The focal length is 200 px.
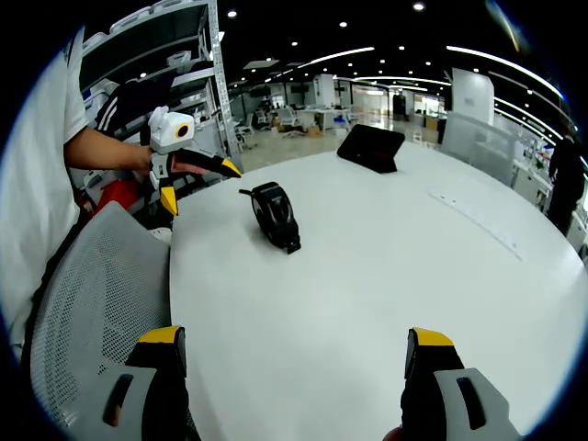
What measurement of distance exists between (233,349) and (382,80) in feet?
22.05

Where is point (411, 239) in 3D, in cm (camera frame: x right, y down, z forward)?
(18.5, 0.9, 27.6)

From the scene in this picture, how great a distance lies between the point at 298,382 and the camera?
145 mm

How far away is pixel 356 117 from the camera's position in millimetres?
4302

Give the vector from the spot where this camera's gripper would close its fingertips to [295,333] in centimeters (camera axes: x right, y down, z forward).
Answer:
(-0.5, 4.4, 6.3)

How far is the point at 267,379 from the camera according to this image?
0.15 meters

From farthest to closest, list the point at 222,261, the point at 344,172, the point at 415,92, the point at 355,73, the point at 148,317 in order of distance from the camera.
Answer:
the point at 355,73 > the point at 415,92 > the point at 344,172 > the point at 222,261 > the point at 148,317

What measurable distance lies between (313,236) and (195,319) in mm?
213

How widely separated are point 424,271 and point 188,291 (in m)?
0.34

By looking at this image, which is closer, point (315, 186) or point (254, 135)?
point (315, 186)

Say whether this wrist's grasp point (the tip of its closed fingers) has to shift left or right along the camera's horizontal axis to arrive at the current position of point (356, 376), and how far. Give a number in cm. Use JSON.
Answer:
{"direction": "right", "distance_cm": 5.3}

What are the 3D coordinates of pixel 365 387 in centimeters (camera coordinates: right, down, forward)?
(6.4, 14.4, 13.2)

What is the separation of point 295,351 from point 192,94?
173.8 centimetres

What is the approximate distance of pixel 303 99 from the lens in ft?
15.99

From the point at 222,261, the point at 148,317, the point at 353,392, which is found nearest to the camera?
the point at 353,392

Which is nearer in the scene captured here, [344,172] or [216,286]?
[216,286]

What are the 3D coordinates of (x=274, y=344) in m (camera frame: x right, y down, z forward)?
(-0.023, 0.116, 0.179)

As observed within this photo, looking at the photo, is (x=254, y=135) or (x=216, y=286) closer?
(x=216, y=286)

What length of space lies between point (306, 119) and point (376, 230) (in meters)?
4.59

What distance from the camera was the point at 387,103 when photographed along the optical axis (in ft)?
14.16

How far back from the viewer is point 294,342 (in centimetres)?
18.0

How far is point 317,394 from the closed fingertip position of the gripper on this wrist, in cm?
8.8

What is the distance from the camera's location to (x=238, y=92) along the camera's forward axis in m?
4.34

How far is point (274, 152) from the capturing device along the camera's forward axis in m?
3.08

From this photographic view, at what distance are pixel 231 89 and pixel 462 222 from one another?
6.10 meters

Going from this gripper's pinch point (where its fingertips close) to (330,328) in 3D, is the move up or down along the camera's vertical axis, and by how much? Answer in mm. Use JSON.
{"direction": "down", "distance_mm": 39}

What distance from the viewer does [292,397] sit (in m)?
0.13
